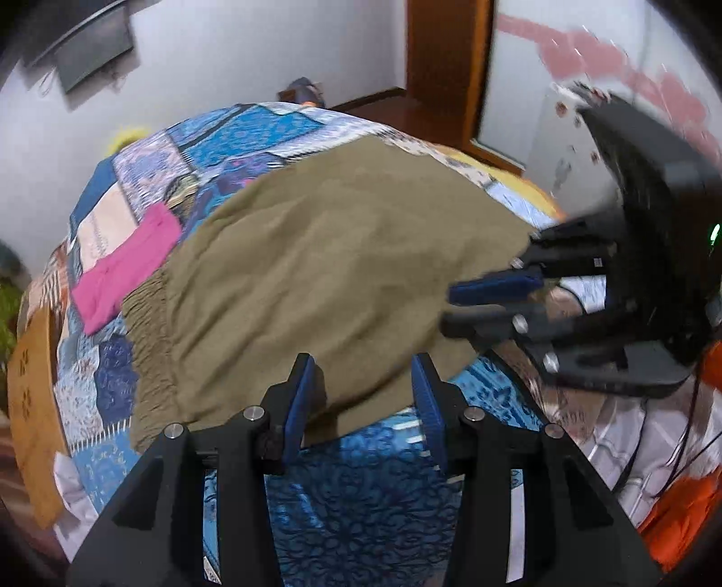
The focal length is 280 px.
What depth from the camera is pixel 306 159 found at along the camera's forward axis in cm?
32.1

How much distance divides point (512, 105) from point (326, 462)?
1477 millimetres

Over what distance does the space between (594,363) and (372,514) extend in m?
0.12

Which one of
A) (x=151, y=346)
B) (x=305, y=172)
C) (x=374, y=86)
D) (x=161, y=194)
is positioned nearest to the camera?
(x=151, y=346)

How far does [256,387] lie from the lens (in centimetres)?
13.9

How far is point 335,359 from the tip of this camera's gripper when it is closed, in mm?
19

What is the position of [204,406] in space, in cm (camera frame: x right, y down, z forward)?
(-9.1, 6.6, 13.0)

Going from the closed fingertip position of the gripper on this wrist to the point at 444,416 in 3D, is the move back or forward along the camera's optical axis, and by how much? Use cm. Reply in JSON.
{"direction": "back", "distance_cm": 5.7}

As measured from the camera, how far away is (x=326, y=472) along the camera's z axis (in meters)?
0.12

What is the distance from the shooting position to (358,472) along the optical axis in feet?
0.37

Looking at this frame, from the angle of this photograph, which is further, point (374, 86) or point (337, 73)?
point (374, 86)

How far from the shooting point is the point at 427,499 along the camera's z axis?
0.336 feet

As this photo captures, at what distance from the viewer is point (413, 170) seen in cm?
31.1

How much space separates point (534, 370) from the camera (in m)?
0.15

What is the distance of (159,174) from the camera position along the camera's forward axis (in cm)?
44.5

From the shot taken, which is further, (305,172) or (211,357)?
(305,172)

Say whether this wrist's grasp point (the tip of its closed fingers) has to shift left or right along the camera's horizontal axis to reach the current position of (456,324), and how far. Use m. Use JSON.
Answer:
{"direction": "right", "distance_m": 0.052}

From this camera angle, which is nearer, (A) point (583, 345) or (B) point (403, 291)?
(A) point (583, 345)

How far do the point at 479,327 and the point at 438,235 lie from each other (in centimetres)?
8.9

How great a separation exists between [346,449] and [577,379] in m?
0.11

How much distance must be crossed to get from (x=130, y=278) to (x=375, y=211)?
0.41 meters

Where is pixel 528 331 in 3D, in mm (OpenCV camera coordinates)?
(79, 19, 115)

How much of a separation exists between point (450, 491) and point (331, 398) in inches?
3.06

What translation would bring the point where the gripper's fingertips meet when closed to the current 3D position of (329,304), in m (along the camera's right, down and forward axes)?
(-0.019, -0.027, 0.027)

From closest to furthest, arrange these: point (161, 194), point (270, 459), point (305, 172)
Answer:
point (270, 459), point (305, 172), point (161, 194)

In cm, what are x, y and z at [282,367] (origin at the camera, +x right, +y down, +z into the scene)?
(-4.4, 4.2, 14.3)

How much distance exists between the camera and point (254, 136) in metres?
0.46
